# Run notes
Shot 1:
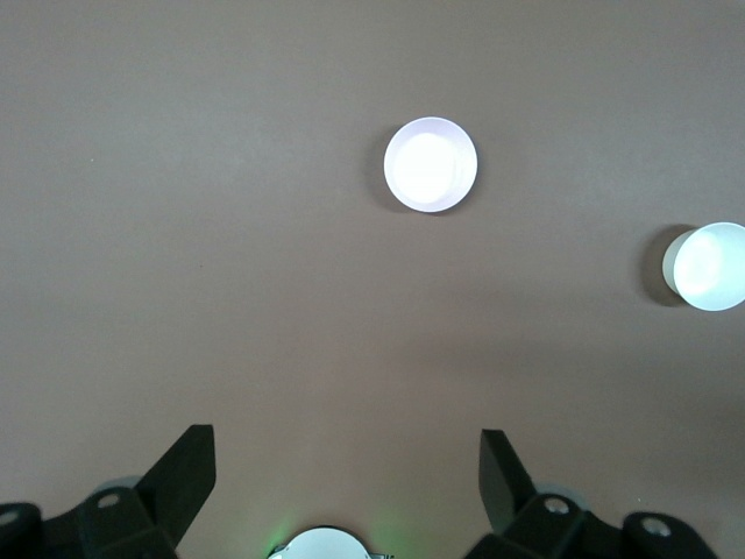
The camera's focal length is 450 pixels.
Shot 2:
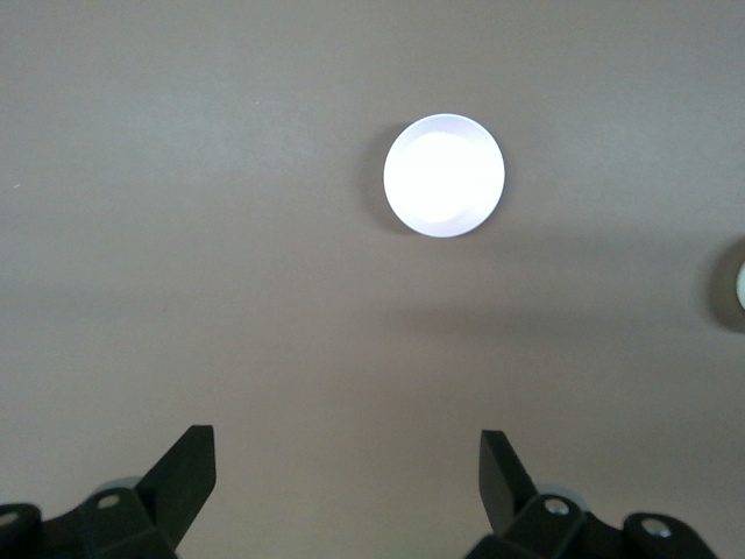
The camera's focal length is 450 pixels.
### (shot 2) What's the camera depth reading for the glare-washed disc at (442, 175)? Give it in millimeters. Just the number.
490

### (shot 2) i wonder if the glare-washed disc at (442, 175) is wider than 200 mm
No.

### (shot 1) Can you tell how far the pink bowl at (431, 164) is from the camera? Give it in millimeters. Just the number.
626

